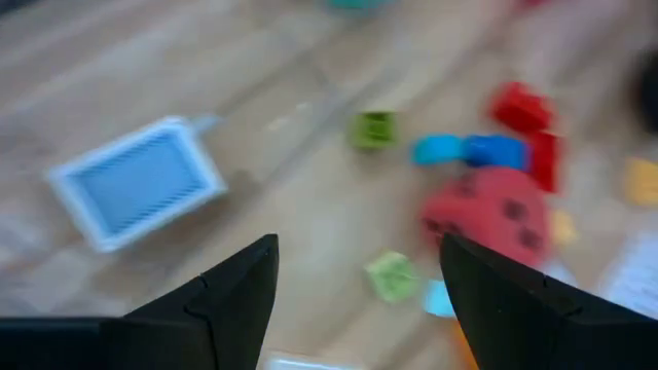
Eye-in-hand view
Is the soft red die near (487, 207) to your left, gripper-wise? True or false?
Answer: false
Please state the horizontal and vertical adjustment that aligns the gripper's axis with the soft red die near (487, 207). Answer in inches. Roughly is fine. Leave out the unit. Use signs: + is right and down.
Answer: 4, 2
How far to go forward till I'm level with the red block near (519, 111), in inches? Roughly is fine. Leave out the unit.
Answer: 10
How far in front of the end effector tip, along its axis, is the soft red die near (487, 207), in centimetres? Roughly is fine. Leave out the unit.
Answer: 15
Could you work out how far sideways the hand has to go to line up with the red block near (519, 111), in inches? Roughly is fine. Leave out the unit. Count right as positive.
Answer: 7
